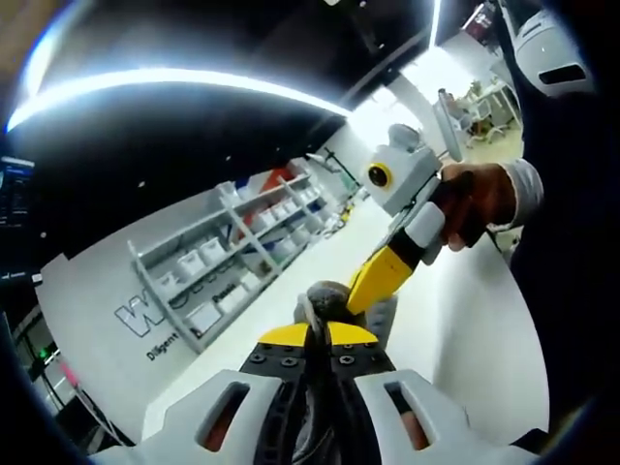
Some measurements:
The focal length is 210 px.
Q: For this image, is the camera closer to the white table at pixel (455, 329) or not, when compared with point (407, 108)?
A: Yes
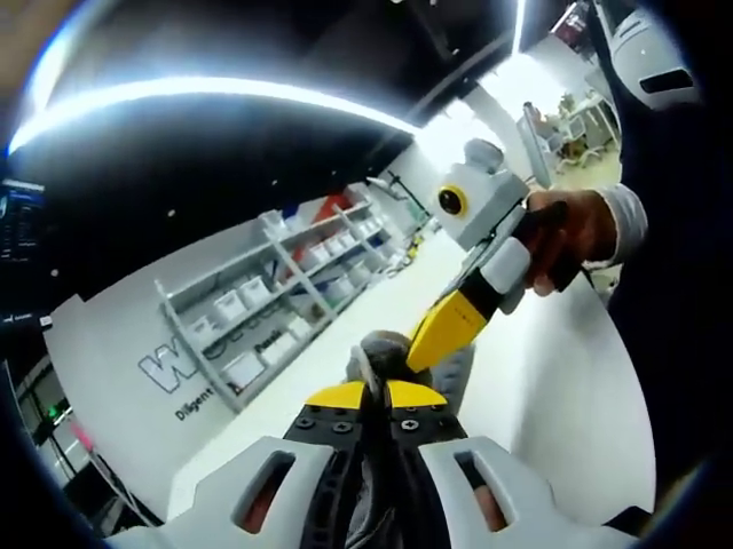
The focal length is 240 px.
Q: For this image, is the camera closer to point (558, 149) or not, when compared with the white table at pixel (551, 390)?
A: No
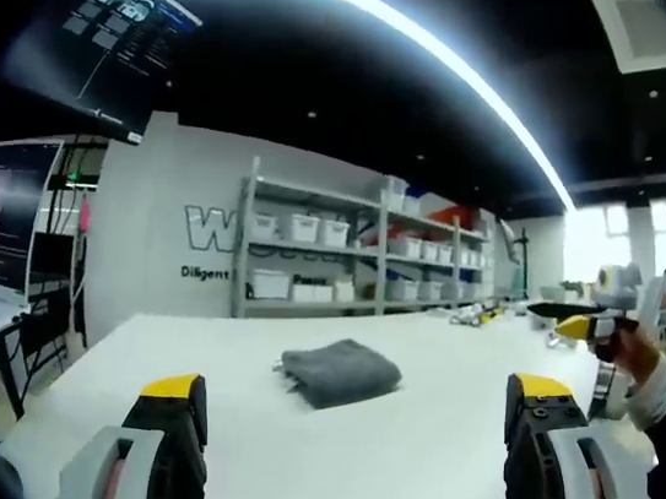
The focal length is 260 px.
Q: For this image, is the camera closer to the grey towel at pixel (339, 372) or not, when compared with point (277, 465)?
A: No
